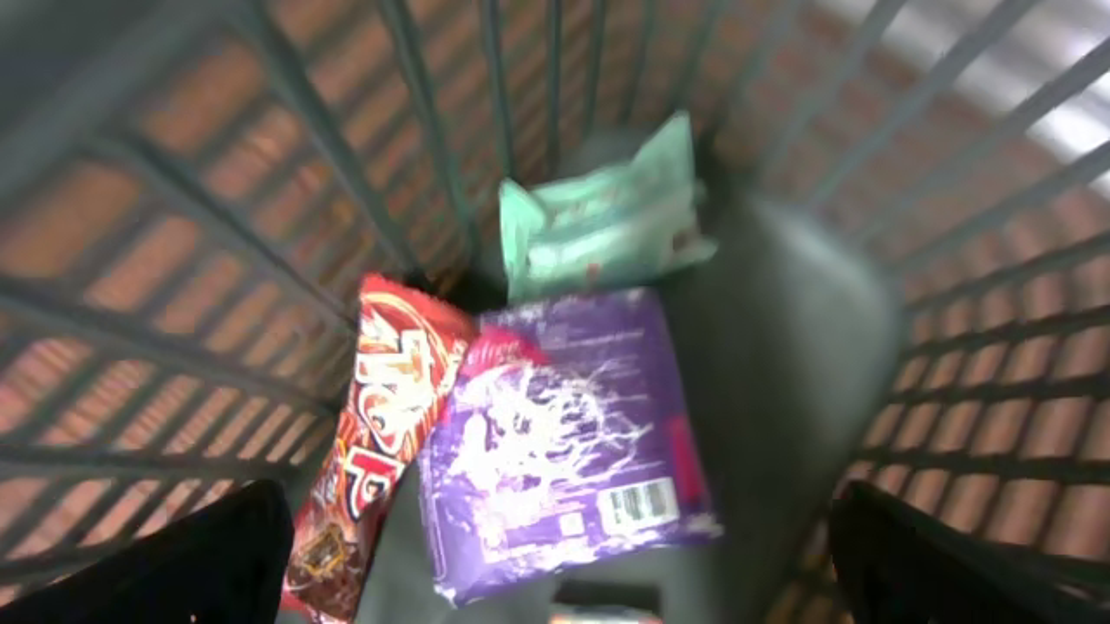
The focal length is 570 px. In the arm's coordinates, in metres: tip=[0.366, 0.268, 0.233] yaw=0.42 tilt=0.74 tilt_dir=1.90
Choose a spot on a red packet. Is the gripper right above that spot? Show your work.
Red packet: pixel (375, 441)
Spot straight below the gripper: (525, 490)
Error right in the image ≈ -0.069 m
Error up in the image ≈ 0.020 m
Image right, in the arm's axes = (cos(yaw), sin(yaw)) = (cos(0.42), sin(0.42)) = (0.913, 0.408)
Image up, in the arm's axes = (-sin(yaw), cos(yaw)) = (-0.408, 0.913)
Move = error right × image right + error up × image up = -0.069 × (0.913, 0.408) + 0.020 × (-0.408, 0.913) = (-0.071, -0.010) m
Target = tip + move = (0.366, 0.268) + (-0.071, -0.010) = (0.295, 0.258) m
Length of the move = √((-0.071)² + (-0.010)²) = 0.072 m
Lined up (within 0.02 m)? 0.072 ≥ 0.02, so no
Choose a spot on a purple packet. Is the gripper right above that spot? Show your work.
Purple packet: pixel (564, 441)
Spot straight below the gripper: (525, 490)
Error right in the image ≈ 0.016 m
Error up in the image ≈ 0.021 m
Image right, in the arm's axes = (cos(yaw), sin(yaw)) = (cos(0.42), sin(0.42)) = (0.913, 0.408)
Image up, in the arm's axes = (-sin(yaw), cos(yaw)) = (-0.408, 0.913)
Move = error right × image right + error up × image up = 0.016 × (0.913, 0.408) + 0.021 × (-0.408, 0.913) = (0.006, 0.026) m
Target = tip + move = (0.366, 0.268) + (0.006, 0.026) = (0.372, 0.294) m
Length of the move = √(0.006² + 0.026²) = 0.027 m
Lined up (within 0.02 m)? 0.027 ≥ 0.02, so no
